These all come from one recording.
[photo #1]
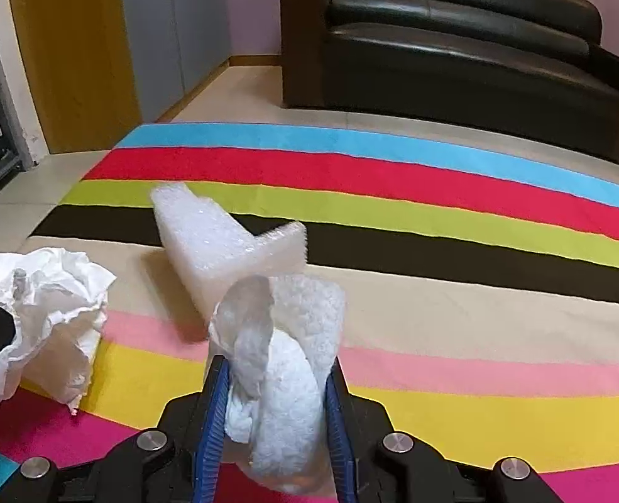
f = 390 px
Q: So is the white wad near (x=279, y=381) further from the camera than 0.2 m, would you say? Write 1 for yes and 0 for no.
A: 0
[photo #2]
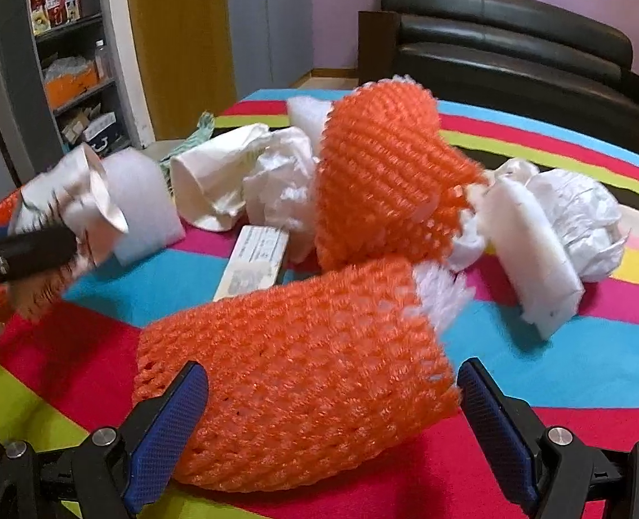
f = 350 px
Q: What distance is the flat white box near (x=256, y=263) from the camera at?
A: About 0.20 m from the camera.
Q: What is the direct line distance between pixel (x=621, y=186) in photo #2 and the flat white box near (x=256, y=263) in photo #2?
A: Close to 0.41 m.
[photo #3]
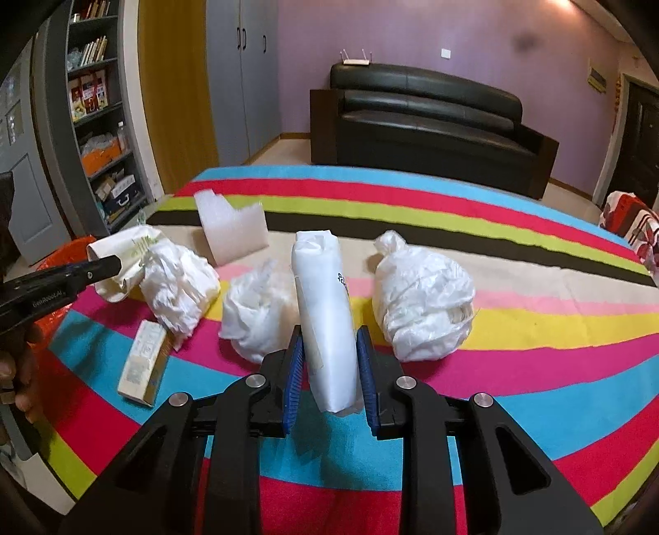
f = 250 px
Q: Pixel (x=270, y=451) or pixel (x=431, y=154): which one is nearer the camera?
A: Pixel (x=270, y=451), by the look of it.
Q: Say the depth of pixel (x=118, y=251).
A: Roughly 0.17 m from the viewpoint.
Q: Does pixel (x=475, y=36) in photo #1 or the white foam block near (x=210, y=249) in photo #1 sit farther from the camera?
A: Pixel (x=475, y=36) in photo #1 is the more distant one.
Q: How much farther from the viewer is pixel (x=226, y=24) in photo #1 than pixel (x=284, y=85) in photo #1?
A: It's 0.43 m farther away.
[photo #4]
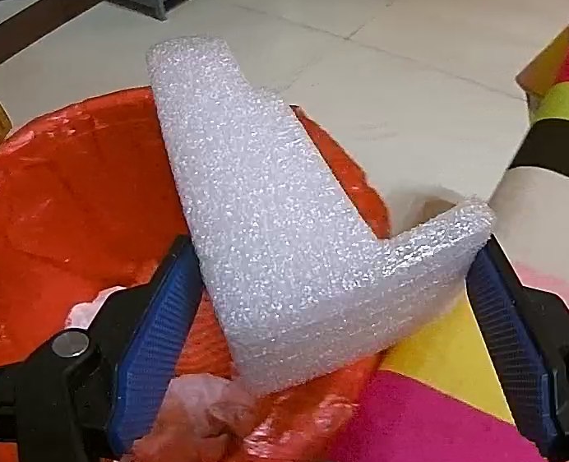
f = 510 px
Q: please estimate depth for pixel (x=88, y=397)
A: Approximately 0.07 m.
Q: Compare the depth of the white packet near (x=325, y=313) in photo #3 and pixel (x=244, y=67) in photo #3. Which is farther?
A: Farther: pixel (x=244, y=67) in photo #3
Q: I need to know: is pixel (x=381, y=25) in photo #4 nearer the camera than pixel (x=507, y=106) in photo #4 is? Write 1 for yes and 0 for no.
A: 0
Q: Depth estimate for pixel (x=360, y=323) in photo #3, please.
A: Approximately 0.20 m.
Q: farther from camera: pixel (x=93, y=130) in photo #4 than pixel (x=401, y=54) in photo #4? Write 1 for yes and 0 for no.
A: 0
